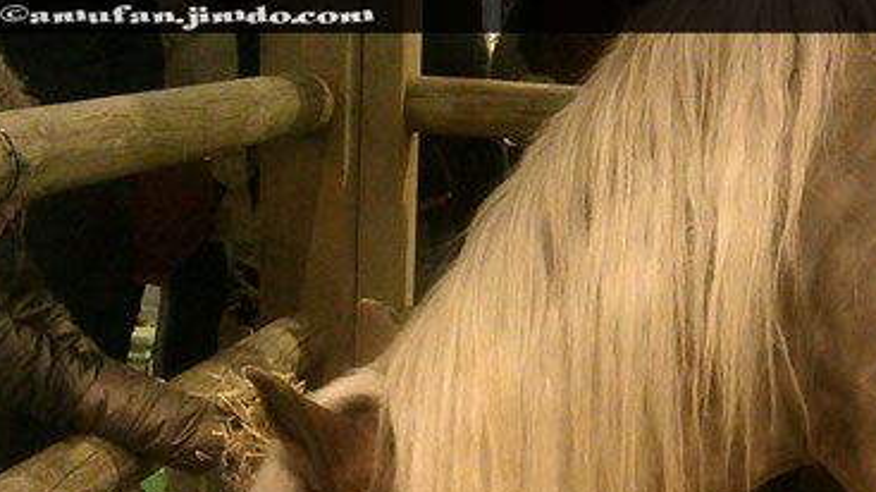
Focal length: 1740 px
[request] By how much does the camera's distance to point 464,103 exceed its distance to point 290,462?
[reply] 3.6 ft
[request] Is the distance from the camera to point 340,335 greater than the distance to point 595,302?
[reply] yes
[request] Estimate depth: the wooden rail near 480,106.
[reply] 11.7 ft
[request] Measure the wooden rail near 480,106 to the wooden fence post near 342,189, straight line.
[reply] 1.1 ft
